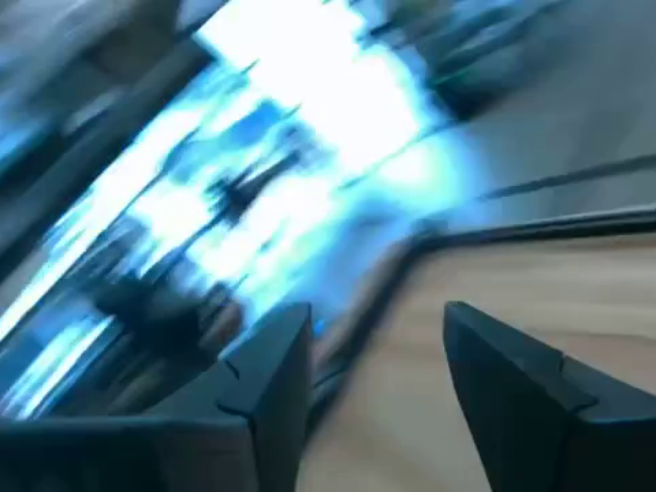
(1) Depth to point (525, 159), please. Answer in m. Format: JSON
Solution: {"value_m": 2.56}
(2) What's the distance to point (621, 372) from the camera position? Answer in m. Format: JSON
Solution: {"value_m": 0.39}
(3) From the camera's viewpoint, is point (234, 45) closer in than point (492, 399)? Format: JSON
Solution: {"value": false}
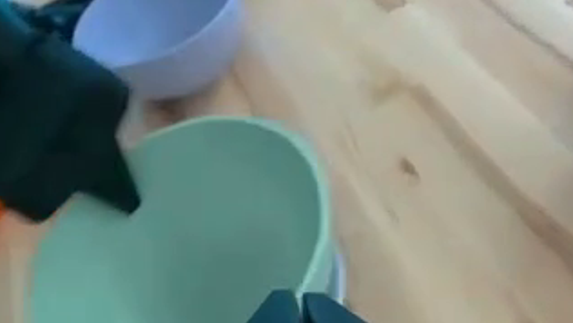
(4) Depth to point (477, 231), please. Answer in m. Format: JSON
Solution: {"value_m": 0.37}
(5) What's the distance to point (60, 58) from the camera position? Answer in m. Format: JSON
Solution: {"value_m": 0.23}
(6) From the camera's viewpoint, is point (488, 113) closer in than point (118, 184)? Format: JSON
Solution: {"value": false}
